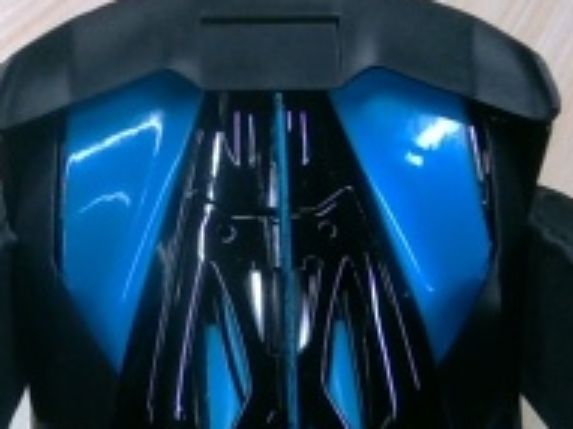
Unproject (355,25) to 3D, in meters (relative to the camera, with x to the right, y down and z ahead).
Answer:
(0.008, -0.023, 0.078)

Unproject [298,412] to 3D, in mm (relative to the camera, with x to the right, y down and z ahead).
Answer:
(1, 23, 79)

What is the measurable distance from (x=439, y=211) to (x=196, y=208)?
0.029 meters

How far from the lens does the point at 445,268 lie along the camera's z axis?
80 mm

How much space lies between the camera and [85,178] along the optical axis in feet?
0.249

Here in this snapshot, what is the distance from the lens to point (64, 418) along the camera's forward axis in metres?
0.078

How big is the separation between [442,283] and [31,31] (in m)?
0.260

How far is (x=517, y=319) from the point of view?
8.6 cm

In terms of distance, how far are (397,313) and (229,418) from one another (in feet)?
0.077

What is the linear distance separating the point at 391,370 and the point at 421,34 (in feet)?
0.131

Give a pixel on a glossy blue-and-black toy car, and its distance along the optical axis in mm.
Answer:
[268, 253], 78 mm

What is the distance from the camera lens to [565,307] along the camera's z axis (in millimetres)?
79

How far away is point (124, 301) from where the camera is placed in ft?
0.253

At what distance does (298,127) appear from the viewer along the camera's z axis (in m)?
0.078

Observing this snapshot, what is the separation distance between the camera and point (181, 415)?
0.078m
